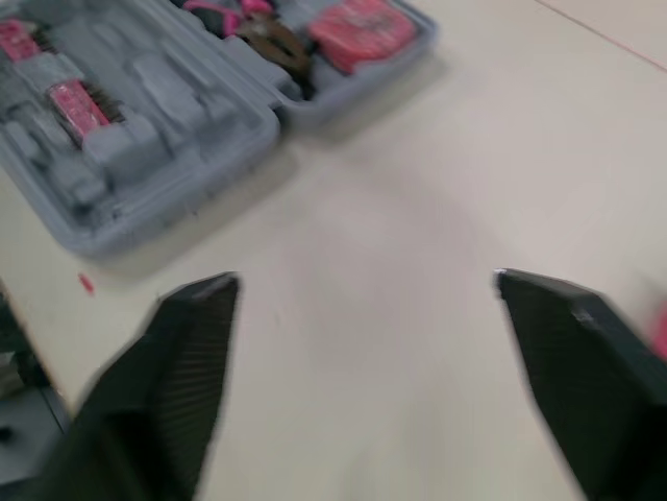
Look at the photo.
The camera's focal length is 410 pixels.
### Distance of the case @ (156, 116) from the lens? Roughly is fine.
~228 mm.

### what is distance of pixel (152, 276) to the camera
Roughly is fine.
~189 mm.

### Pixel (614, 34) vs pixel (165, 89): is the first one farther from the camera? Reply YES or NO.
YES.

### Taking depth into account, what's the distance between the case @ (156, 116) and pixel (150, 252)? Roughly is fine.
~84 mm.

